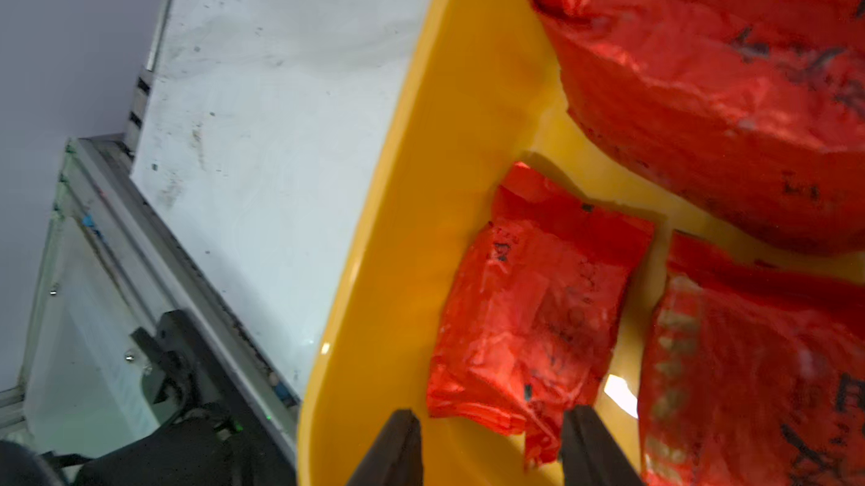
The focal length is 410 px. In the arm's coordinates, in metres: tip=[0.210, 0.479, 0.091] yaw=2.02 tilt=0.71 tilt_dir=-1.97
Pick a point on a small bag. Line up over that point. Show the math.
Small bag: pixel (537, 320)
Going straight down, the gripper lands at: (553, 372)
Offset right in the picture ≈ -0.006 m
Offset up in the picture ≈ 0.015 m
Picture right, in the arm's axes = (cos(yaw), sin(yaw)) = (cos(2.02), sin(2.02)) = (-0.434, 0.901)
Picture up, in the arm's axes = (-sin(yaw), cos(yaw)) = (-0.901, -0.434)
Move = offset right · picture right + offset up · picture up = -0.006 · (-0.434, 0.901) + 0.015 · (-0.901, -0.434) = (-0.011, -0.012) m
Target = tip + move = (0.210, 0.479) + (-0.011, -0.012) = (0.199, 0.467) m
Length of the move = √((-0.011)² + (-0.012)²) = 0.016 m
Lined up already (within 0.02 m)? 0.016 < 0.02, so yes
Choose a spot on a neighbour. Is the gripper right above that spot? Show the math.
Neighbour: pixel (784, 408)
Going straight down, the gripper lands at: (553, 372)
Offset right in the picture ≈ 0.059 m
Offset up in the picture ≈ 0.004 m
Picture right, in the arm's axes = (cos(yaw), sin(yaw)) = (cos(2.02), sin(2.02)) = (-0.434, 0.901)
Picture up, in the arm's axes = (-sin(yaw), cos(yaw)) = (-0.901, -0.434)
Move = offset right · picture right + offset up · picture up = 0.059 · (-0.434, 0.901) + 0.004 · (-0.901, -0.434) = (-0.029, 0.051) m
Target = tip + move = (0.210, 0.479) + (-0.029, 0.051) = (0.181, 0.530) m
Length of the move = √((-0.029)² + 0.051²) = 0.059 m
Lined up (within 0.02 m)? 0.059 ≥ 0.02, so no
